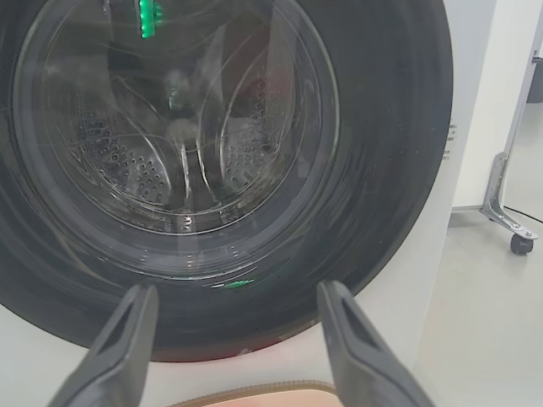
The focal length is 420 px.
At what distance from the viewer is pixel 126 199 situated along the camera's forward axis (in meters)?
0.424

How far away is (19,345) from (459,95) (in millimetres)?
516

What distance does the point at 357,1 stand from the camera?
0.333 meters

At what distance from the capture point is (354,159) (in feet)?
1.293

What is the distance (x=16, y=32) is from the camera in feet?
1.017

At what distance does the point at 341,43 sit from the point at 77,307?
13.44 inches

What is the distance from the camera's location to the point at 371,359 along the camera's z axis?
0.077 meters

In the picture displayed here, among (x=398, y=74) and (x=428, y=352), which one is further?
(x=428, y=352)

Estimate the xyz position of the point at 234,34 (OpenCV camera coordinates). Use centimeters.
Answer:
(-3.2, -14.8, 36.9)

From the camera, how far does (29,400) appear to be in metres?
0.446

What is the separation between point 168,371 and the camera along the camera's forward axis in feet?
1.538

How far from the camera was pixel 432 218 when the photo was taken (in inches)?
18.17

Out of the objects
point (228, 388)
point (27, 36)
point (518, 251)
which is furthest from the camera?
point (518, 251)

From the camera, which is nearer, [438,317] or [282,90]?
[282,90]

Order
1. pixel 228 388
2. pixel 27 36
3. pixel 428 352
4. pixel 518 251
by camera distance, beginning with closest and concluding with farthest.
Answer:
pixel 27 36 < pixel 228 388 < pixel 428 352 < pixel 518 251

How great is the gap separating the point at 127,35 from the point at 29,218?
0.188 meters

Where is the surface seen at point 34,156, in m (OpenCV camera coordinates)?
(-0.216, -0.043, 0.361)

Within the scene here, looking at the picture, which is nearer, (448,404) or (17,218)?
(17,218)

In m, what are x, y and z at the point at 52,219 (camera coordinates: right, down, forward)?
(-0.209, 0.016, 0.378)

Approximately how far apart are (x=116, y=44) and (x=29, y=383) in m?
0.383

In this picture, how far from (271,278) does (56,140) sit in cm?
24.7

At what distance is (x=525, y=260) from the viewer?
3.506 feet

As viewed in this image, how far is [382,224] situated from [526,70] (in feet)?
2.894
